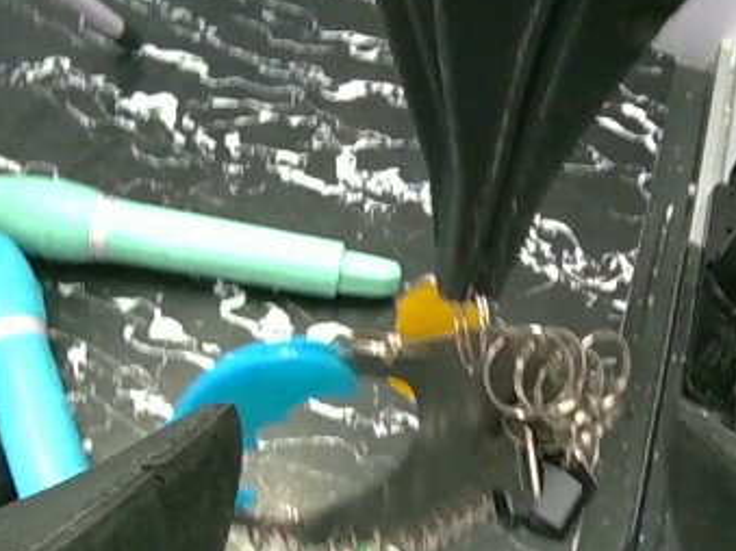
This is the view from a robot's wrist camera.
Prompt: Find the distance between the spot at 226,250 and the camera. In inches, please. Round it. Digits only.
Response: 20

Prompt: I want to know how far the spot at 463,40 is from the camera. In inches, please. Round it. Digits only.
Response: 6

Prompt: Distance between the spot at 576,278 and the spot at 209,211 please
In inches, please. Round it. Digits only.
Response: 9

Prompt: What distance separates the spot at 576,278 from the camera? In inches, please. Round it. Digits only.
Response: 22

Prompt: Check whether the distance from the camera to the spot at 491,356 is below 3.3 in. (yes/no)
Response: No

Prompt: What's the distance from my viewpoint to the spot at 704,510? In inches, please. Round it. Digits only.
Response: 5

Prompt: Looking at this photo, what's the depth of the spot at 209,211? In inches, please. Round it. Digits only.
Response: 22

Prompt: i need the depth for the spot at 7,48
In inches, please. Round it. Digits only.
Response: 25

